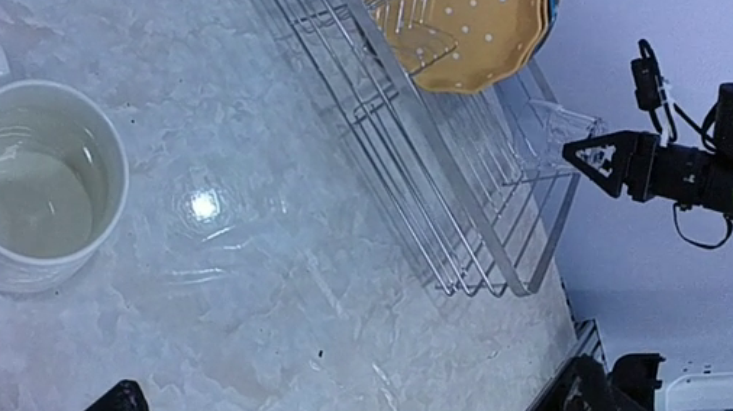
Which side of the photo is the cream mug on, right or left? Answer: left
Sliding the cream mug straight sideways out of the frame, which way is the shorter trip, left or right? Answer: left
